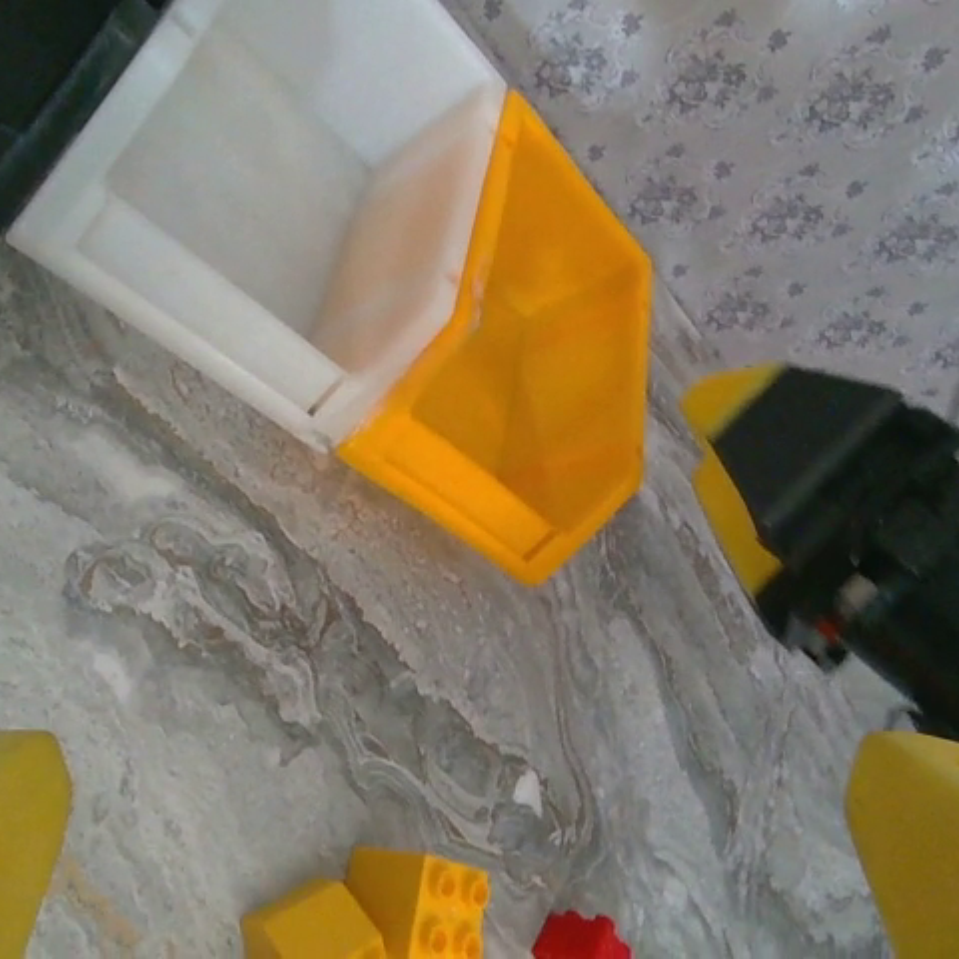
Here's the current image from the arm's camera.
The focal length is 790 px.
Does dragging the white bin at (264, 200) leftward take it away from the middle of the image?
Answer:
yes
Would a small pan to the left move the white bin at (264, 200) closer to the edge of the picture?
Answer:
no
